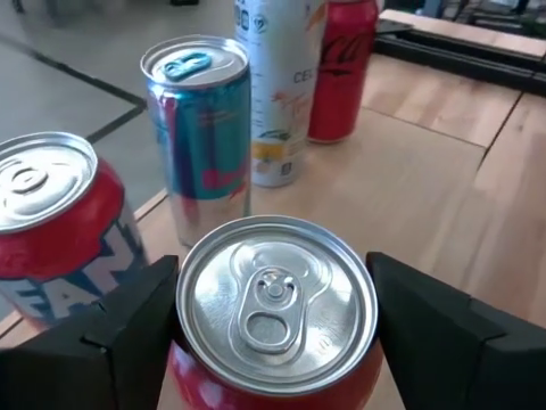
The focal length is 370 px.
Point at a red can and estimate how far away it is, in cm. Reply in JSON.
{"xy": [280, 352], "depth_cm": 8.8}
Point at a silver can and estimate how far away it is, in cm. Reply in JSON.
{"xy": [280, 24], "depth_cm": 20.9}
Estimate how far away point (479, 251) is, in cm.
31.1
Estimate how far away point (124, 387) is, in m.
0.068
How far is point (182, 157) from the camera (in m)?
0.184
